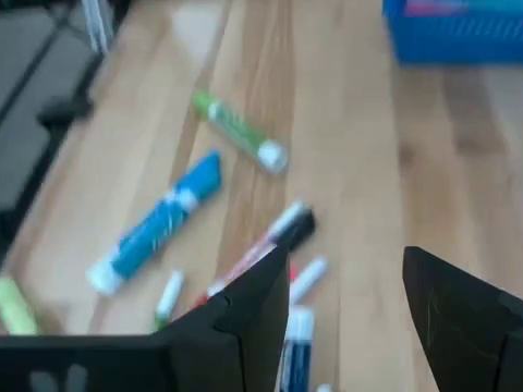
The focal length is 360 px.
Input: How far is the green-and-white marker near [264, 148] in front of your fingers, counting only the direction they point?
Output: 17.8 cm
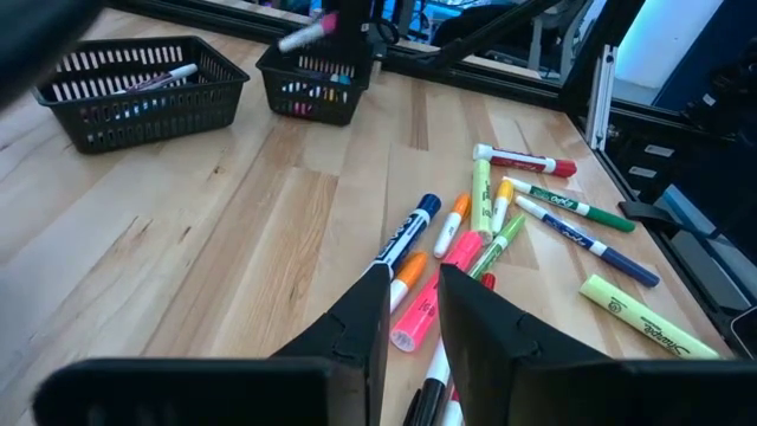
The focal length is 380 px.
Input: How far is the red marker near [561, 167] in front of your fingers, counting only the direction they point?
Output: 32.6 cm
